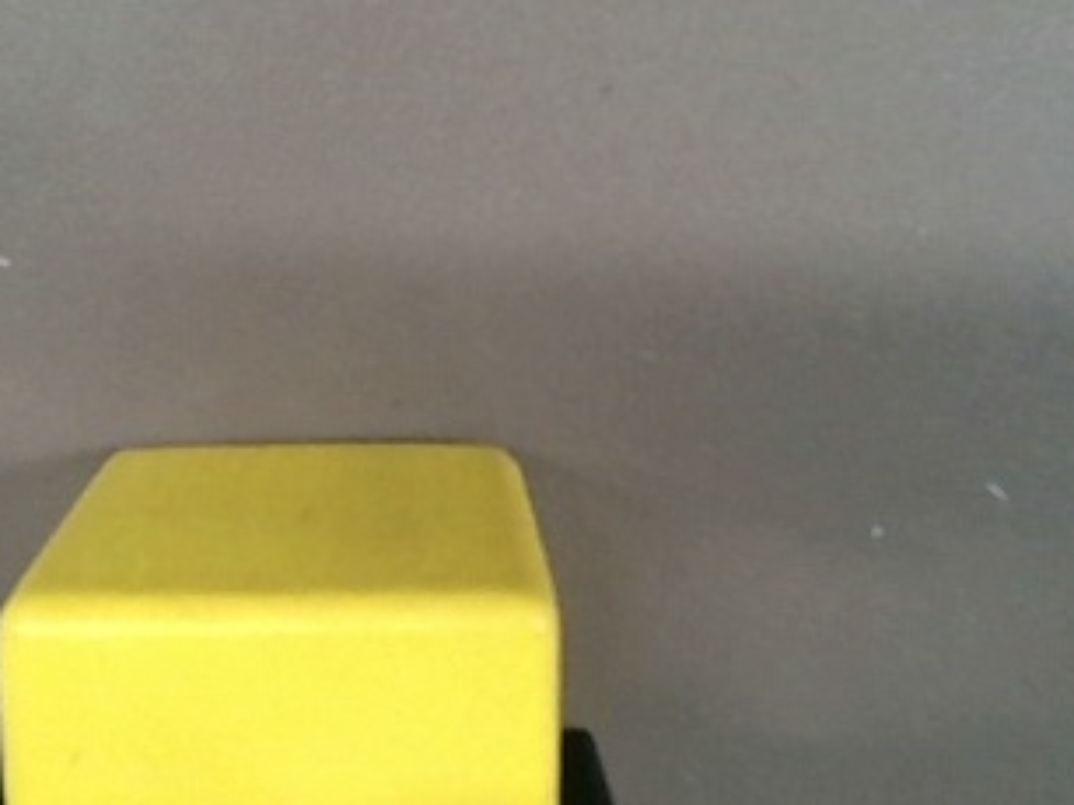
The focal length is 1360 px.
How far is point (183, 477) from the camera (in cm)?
15.2
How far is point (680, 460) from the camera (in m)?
0.164
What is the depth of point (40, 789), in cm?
12.1
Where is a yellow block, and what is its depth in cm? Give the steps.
Position in the image: (281, 652)
Edges: (5, 764), (554, 764)
Size in pixels = 554 - 5 = 549 px
Actual size ~ 4.9 cm
Distance = focal length * actual size / size in pixels = 1360 * 4.9 / 549 = 12.1 cm
